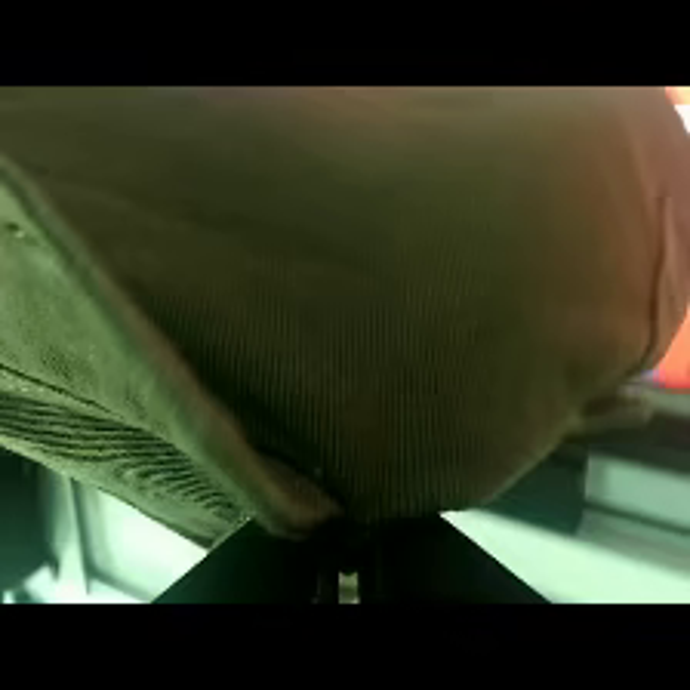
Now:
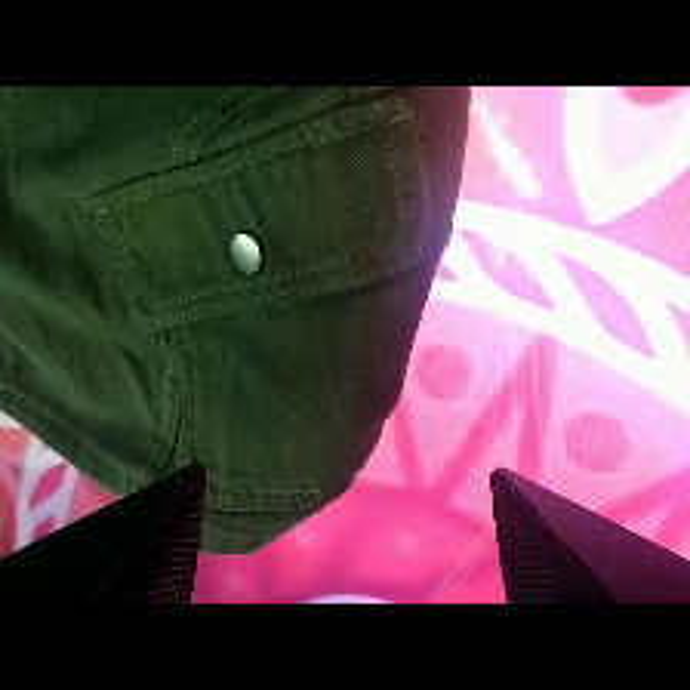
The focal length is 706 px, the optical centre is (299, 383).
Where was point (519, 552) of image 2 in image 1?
on the gripper
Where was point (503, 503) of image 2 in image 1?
on the gripper
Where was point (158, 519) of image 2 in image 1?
on the gripper
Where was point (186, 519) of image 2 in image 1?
on the gripper
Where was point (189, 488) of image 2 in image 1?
on the gripper
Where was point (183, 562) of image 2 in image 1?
on the gripper
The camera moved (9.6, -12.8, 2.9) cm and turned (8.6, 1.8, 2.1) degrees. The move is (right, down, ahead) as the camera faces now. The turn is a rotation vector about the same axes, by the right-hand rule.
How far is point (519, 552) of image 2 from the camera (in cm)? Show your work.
Same point in image 1: it moves with the camera, so can't triangulate
Depth by eye ≈ 14.6 cm
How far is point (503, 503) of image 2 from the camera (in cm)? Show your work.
Same point in image 1: it moves with the camera, so can't triangulate
Depth by eye ≈ 15.4 cm
